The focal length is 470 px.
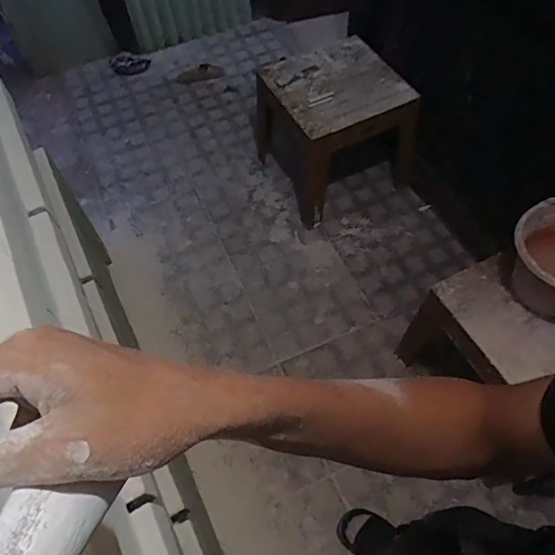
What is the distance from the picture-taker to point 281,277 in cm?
181.1

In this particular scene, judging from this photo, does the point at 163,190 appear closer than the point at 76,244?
No

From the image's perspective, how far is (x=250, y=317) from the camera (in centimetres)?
168.4

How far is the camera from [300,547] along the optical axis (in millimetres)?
1297

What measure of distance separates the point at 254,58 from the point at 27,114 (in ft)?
3.772

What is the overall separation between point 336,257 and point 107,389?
5.403ft

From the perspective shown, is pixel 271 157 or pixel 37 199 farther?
pixel 271 157

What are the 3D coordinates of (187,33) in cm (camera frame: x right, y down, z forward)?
(-44.6, -121.0, 235.0)

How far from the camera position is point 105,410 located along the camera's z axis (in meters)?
0.197

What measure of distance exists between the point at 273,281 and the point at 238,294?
0.515ft

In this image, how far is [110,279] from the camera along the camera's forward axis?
68.55 inches

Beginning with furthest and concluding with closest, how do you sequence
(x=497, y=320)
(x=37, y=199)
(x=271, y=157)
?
(x=271, y=157)
(x=497, y=320)
(x=37, y=199)

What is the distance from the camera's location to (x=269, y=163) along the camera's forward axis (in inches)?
78.80

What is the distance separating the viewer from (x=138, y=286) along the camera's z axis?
68.84 inches

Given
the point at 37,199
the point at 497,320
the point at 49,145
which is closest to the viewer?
the point at 37,199

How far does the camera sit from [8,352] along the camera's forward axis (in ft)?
0.643

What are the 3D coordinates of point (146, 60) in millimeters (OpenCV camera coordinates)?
(-617, -1016, 2226)

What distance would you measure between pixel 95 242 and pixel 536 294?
57.17 inches

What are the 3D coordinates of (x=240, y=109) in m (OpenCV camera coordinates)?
(-0.166, -0.753, 2.121)

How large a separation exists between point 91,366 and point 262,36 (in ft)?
7.912

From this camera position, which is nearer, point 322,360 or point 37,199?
point 37,199

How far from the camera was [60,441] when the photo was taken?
0.187 m

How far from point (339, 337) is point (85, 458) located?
4.932 ft
